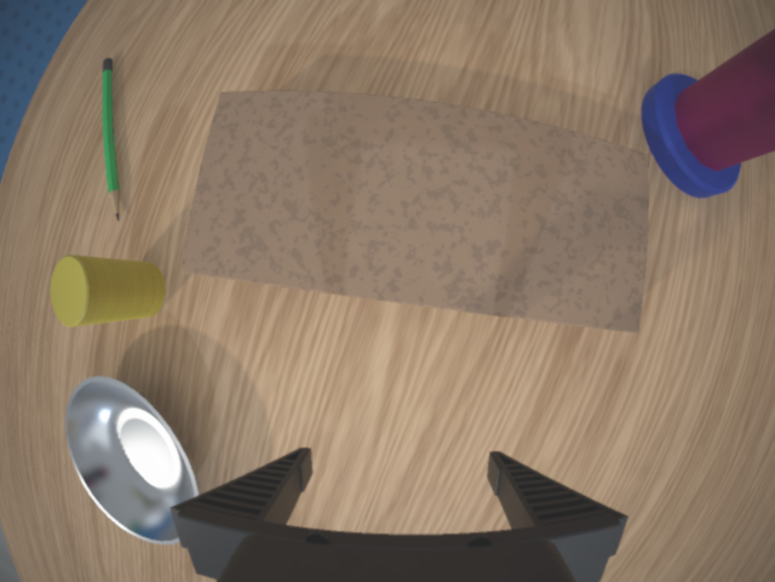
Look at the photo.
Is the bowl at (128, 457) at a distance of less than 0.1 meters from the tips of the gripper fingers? no
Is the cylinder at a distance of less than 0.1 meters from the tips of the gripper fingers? no
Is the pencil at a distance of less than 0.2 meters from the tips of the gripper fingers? no
